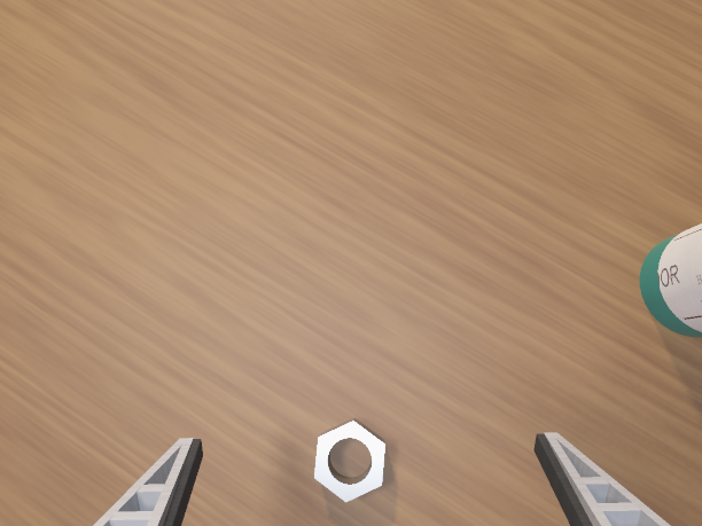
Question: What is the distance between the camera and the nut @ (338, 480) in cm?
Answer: 20.6cm or so.

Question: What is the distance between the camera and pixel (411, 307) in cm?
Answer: 23.0cm or so.

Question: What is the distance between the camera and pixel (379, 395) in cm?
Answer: 22.4cm or so.

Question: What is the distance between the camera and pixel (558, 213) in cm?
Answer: 23.5cm or so.

